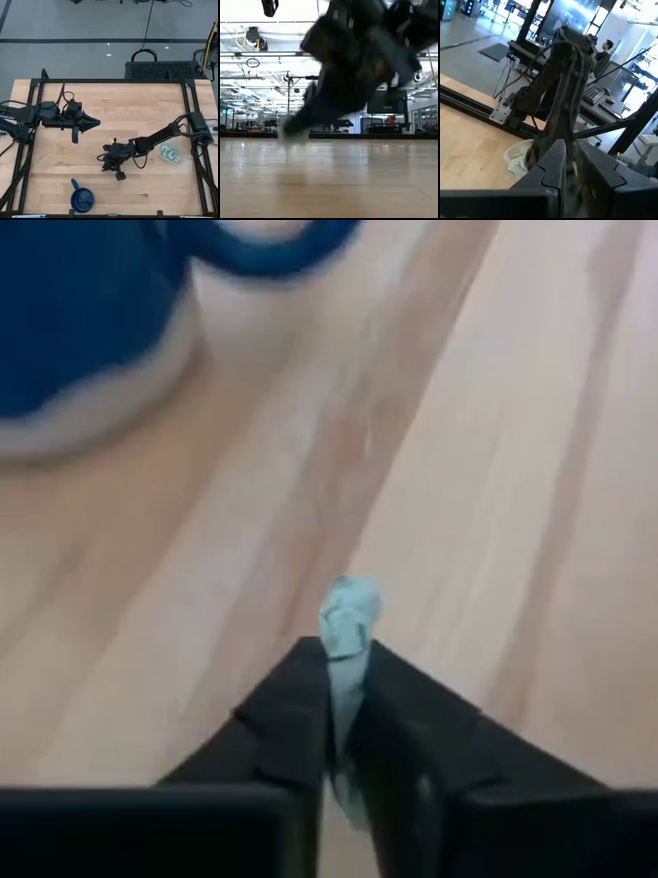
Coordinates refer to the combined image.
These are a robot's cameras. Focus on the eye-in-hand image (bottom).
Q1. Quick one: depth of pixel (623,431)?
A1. 16.6 cm.

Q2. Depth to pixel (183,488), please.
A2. Close to 16.6 cm.

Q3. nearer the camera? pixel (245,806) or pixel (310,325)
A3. It looks like pixel (245,806) is nearer.

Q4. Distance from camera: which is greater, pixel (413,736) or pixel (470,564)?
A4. Probably pixel (470,564).

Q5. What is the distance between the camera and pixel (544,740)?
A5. I'd estimate 12.4 cm.

